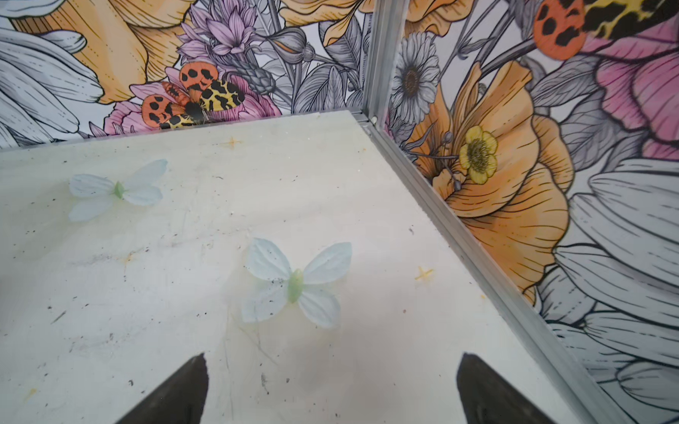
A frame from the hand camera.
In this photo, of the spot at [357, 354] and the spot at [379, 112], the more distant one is the spot at [379, 112].
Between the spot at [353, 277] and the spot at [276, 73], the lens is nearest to the spot at [353, 277].
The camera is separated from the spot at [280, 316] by 21.1 cm.
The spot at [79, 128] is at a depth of 37.4 cm.
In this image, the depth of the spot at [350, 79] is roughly 47.4 cm.
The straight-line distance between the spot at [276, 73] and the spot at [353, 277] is 34.4 cm.
